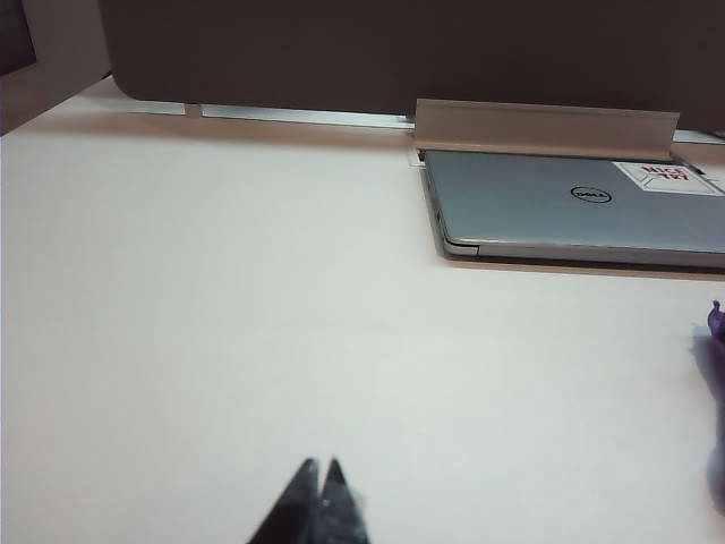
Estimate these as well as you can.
**Question:** how far left or right do the fingers have to go to be in line with the silver-grey laptop
No need to be exact.
**Answer:** About 15 cm right.

